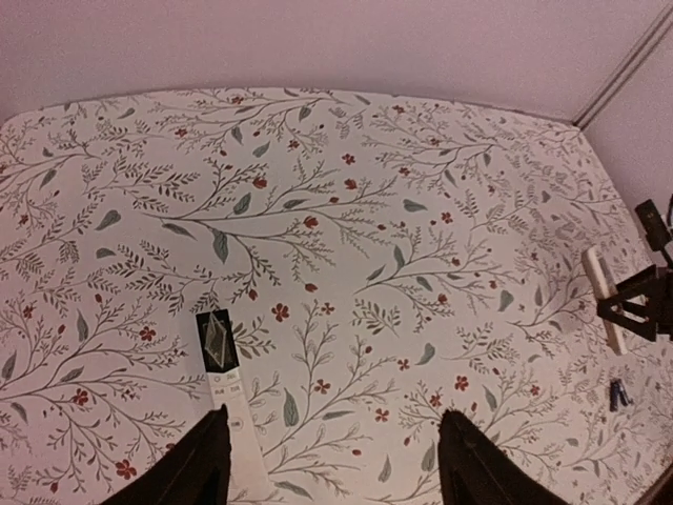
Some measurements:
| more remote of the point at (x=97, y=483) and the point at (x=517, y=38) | The point at (x=517, y=38) |
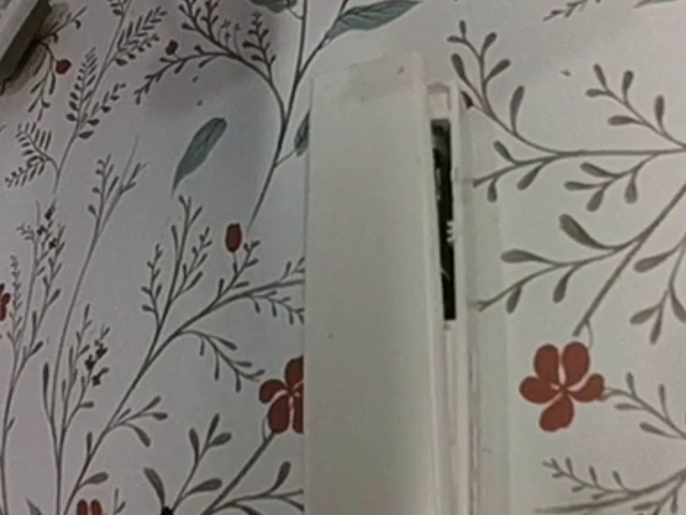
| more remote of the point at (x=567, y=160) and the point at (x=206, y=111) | The point at (x=206, y=111) |
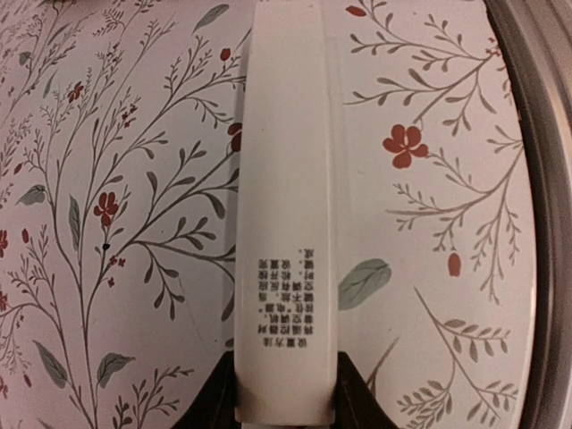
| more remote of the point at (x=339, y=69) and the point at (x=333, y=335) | The point at (x=339, y=69) |
